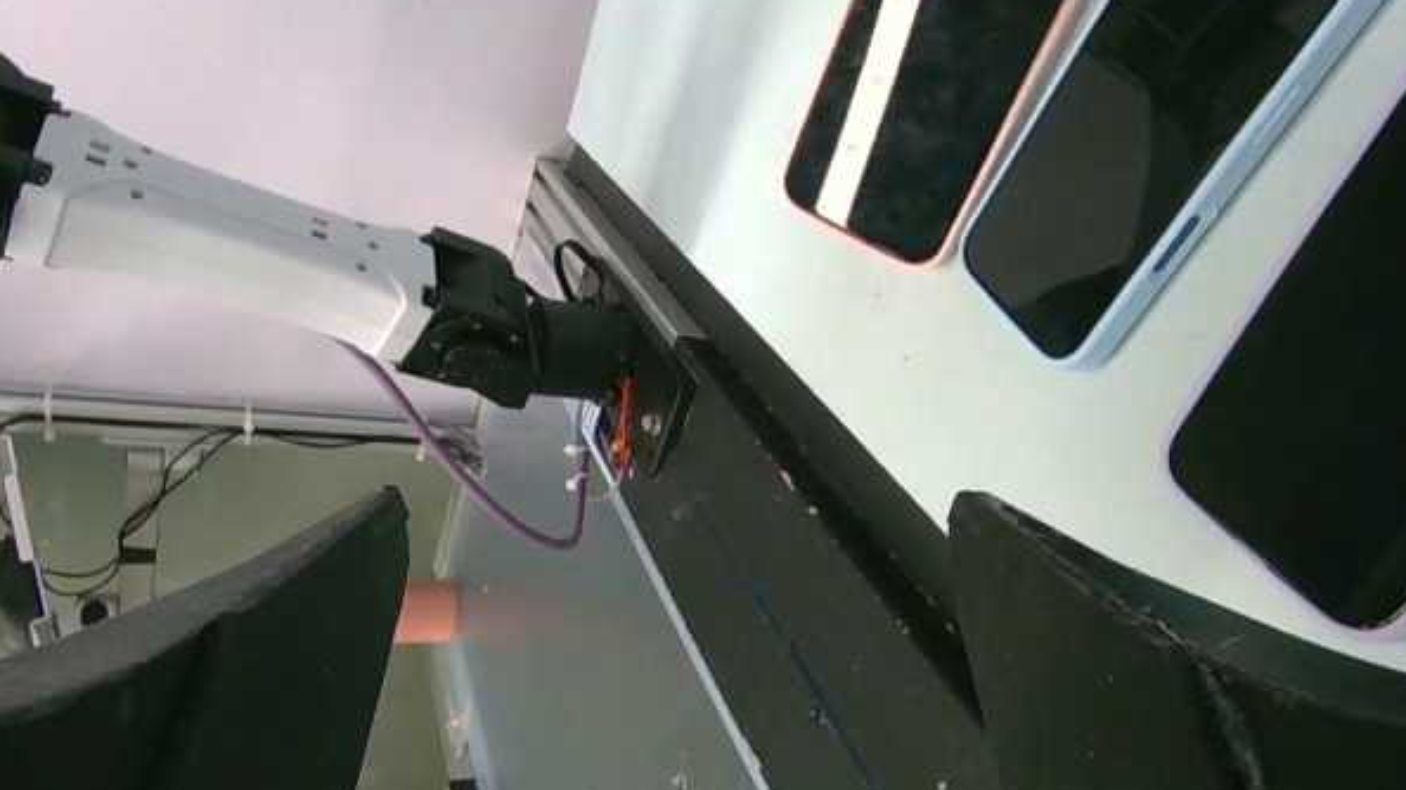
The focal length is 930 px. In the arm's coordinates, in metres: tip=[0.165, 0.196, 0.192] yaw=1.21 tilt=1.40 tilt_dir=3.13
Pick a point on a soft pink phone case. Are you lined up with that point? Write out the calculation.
Soft pink phone case: at (950, 46)
Where the gripper would land if lowered straight down: (1291, 554)
Error right in the image ≈ -0.091 m
Error up in the image ≈ 0.208 m
Image right, in the arm's axes = (cos(yaw), sin(yaw)) = (cos(1.21), sin(1.21)) = (0.353, 0.936)
Image up, in the arm's axes = (-sin(yaw), cos(yaw)) = (-0.936, 0.353)
Move = error right × image right + error up × image up = -0.091 × (0.353, 0.936) + 0.208 × (-0.936, 0.353) = (-0.227, -0.012) m
Goal = tip + move = (0.165, 0.196) + (-0.227, -0.012) = (-0.062, 0.184) m
Length of the move = √((-0.227)² + (-0.012)²) = 0.227 m
Lined up (within 0.02 m)? 0.227 ≥ 0.02, so no
